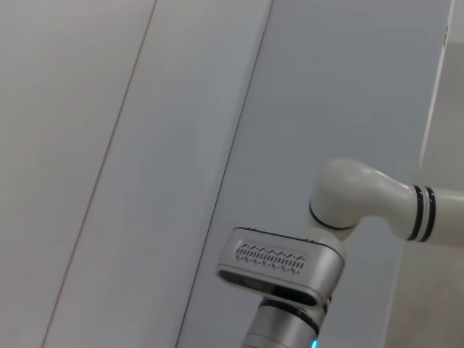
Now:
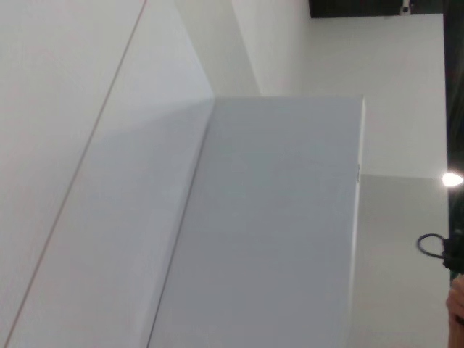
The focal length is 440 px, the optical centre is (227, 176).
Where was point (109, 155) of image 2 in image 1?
[177, 15]
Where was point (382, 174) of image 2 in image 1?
out of view
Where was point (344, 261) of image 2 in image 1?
[419, 132]
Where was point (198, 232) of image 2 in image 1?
[265, 100]
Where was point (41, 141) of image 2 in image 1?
out of view
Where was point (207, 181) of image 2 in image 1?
[276, 47]
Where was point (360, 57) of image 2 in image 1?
out of view
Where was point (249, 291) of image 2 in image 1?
[315, 159]
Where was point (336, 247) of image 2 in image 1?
[411, 117]
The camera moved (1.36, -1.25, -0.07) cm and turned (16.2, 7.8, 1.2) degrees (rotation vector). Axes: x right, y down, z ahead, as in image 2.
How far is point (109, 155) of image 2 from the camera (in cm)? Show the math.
Match in image 1: (177, 15)
Lens distortion: small
Corrected for the turn = (177, 15) rotated by (-16.2, -7.8, -1.2) degrees = (117, 146)
Parallax in y = 146 - 155 = -9 px, too small to triangulate
Depth by eye ≈ 70.2 cm
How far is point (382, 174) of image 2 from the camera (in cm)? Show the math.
Match in image 1: out of view, so can't triangulate
Depth by eye ≈ 198.6 cm
